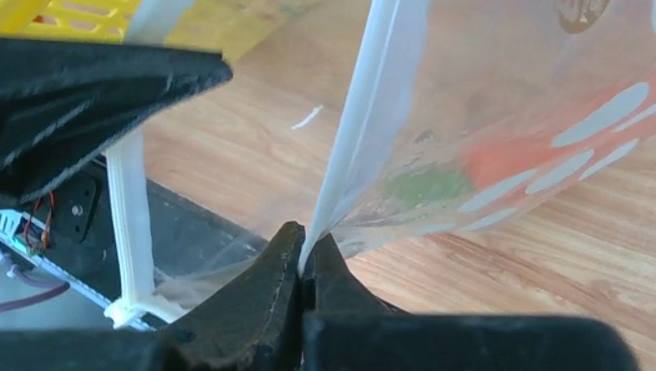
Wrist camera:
**How far does the camera sit from the surface at x=528, y=294? Give it in mm. Digits only.**
371

**Tell me the distance from the viewpoint to the surface at x=306, y=283. Give it in mm. Digits only.**
106

**I'd like to know which is nearer the camera: the surface at x=334, y=75 or the surface at x=29, y=72.**
surface at x=29, y=72

